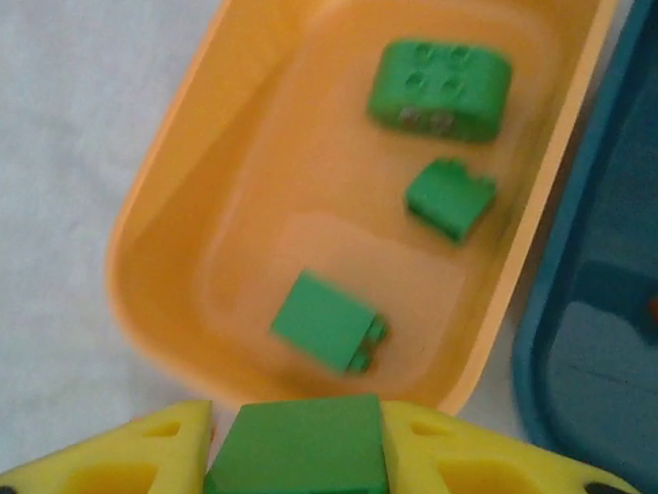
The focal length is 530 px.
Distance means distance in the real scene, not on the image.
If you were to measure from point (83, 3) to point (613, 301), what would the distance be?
37.5 centimetres

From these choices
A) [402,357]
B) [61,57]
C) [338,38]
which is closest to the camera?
[402,357]

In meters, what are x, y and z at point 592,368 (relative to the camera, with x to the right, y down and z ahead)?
(0.111, 0.051, 0.234)

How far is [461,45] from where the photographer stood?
0.778ft

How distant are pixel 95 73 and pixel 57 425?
0.726ft

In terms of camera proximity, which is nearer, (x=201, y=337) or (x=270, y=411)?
(x=270, y=411)

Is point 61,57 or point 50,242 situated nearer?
point 50,242

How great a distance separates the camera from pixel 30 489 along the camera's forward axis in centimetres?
6.2

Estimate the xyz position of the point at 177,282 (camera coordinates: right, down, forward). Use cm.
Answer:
(-7.8, 1.8, 26.7)

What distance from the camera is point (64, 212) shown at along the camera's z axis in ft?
1.048

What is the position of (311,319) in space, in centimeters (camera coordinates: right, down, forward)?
(-0.8, 3.1, 23.3)

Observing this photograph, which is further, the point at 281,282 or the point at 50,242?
the point at 50,242

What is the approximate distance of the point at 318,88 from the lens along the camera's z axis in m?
0.294

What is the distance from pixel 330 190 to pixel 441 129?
0.208 ft

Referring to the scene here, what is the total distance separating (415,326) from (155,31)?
249mm

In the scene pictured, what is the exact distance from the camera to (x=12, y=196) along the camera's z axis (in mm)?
332

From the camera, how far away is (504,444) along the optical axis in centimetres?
7.5

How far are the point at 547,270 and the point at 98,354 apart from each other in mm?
234

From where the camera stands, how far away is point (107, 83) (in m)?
0.335

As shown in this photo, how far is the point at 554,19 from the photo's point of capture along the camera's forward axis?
0.259 metres

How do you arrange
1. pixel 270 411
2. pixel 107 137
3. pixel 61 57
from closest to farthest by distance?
pixel 270 411 → pixel 107 137 → pixel 61 57

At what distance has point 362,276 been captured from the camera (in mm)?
267

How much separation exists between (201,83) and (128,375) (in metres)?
0.160
